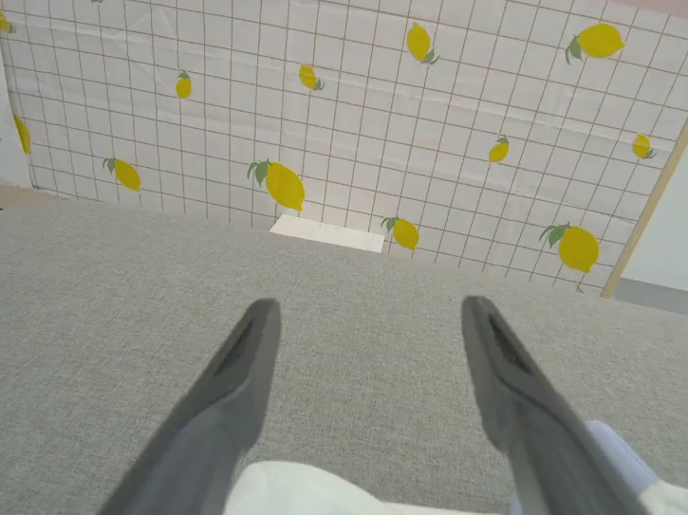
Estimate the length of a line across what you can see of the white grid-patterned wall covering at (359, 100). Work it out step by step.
Real size ≈ 125.7 cm
Opposite edges: (1, 34), (667, 158)
Size in the image = sqrt((667 - 1)^2 + (158 - 34)^2) = 677 px
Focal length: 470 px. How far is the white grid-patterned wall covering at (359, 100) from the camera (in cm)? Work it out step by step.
Depth = focal length * real size / size in the image = 470 * 125.7 / 677 = 87.3 cm
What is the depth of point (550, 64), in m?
0.762
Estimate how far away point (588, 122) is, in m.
0.796
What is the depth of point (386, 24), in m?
0.771
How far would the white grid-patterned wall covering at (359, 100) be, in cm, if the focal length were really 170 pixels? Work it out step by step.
Depth = focal length * real size / size in the image = 170 * 125.7 / 677 = 31.6 cm
